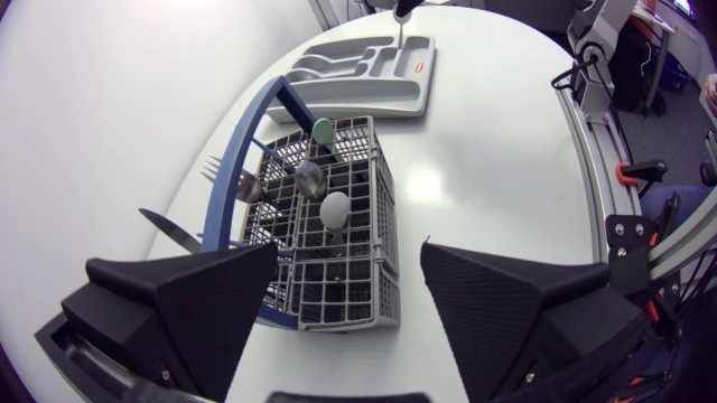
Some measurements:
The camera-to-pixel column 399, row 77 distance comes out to 43.7 cm.
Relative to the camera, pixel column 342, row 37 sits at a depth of 74.2 cm.
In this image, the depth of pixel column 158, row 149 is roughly 54.8 cm.
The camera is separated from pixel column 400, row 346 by 23.8 cm.
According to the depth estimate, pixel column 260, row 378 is 25.8 cm from the camera.
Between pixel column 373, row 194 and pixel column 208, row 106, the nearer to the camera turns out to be pixel column 373, row 194.
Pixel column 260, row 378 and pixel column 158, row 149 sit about 60.9 cm from each other.
